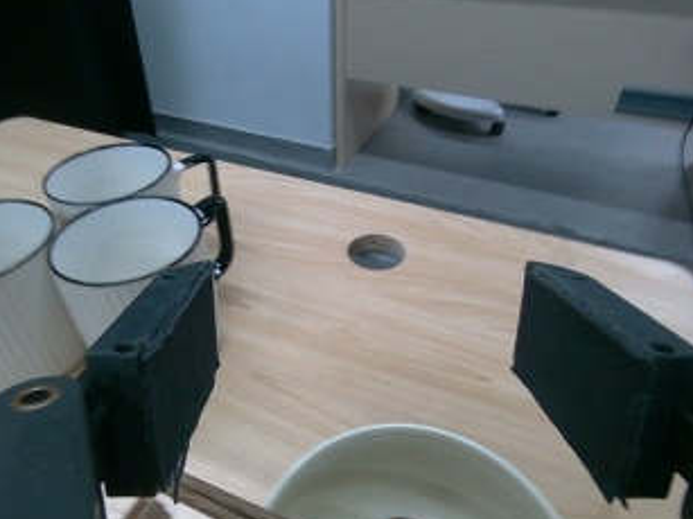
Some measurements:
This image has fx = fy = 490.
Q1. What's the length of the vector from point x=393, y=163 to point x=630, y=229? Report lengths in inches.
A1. Going straight from point x=393, y=163 to point x=630, y=229 covers 30.6 inches.

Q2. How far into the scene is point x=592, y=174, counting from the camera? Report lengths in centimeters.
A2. The depth of point x=592, y=174 is 172.3 centimeters.

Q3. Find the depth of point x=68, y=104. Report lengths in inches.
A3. The distance from the camera to point x=68, y=104 is 60.2 inches.

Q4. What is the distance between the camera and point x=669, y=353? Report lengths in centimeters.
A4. Measured from the camera, point x=669, y=353 is 6.6 centimeters away.

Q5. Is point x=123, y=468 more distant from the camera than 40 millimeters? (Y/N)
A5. Y

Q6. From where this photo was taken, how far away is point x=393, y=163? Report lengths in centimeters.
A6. The range from the camera to point x=393, y=163 is 177.6 centimeters.

